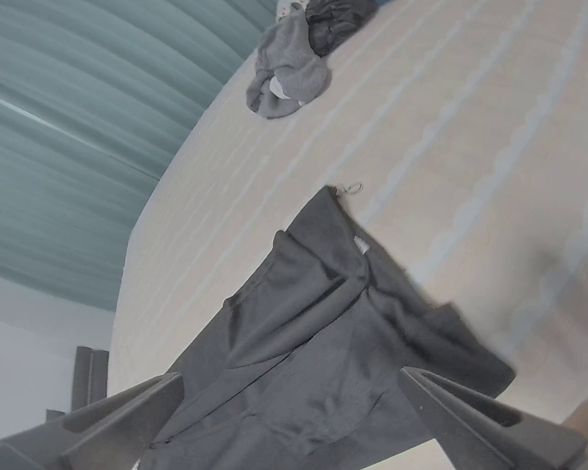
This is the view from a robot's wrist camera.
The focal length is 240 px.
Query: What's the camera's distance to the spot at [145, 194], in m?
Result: 1.615
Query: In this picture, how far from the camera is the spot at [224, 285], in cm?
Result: 33.2
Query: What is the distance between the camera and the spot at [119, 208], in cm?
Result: 159.4
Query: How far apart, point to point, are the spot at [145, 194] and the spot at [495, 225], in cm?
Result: 197.5
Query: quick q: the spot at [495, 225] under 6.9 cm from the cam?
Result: No
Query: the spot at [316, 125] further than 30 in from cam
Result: No
